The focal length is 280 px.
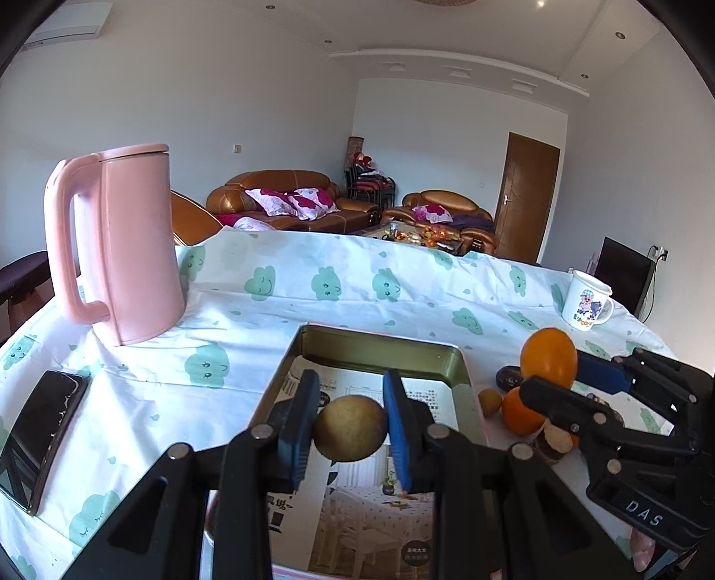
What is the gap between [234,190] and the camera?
7.610 feet

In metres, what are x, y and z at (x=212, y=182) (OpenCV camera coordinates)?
(-1.404, -1.072, 2.339)

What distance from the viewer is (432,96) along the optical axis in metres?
3.698

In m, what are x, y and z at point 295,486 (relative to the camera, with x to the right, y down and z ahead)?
(-0.017, 0.055, 0.064)

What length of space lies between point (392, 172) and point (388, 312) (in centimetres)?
451.6

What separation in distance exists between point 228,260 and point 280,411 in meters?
0.354

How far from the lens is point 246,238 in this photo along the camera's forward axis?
1.353 feet

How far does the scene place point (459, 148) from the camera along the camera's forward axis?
3849mm

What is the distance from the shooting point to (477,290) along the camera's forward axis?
1.537 feet

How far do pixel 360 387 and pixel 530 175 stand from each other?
184.17 inches

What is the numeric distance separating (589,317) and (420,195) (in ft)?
12.877

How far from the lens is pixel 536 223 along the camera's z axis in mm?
3726

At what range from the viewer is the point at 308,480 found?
15.2 cm

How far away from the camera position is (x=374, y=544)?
0.376 ft

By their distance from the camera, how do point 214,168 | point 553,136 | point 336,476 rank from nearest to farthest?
point 336,476
point 214,168
point 553,136

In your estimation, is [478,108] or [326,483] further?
[478,108]

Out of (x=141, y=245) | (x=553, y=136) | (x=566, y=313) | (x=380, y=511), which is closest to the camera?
(x=380, y=511)

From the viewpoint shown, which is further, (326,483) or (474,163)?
(474,163)

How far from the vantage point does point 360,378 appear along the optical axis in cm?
25.6

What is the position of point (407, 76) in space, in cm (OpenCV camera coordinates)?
(85.5, -359.2, 363.6)

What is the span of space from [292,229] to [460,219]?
2375 mm

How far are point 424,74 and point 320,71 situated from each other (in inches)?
65.19

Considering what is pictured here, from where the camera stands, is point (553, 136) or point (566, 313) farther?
point (553, 136)
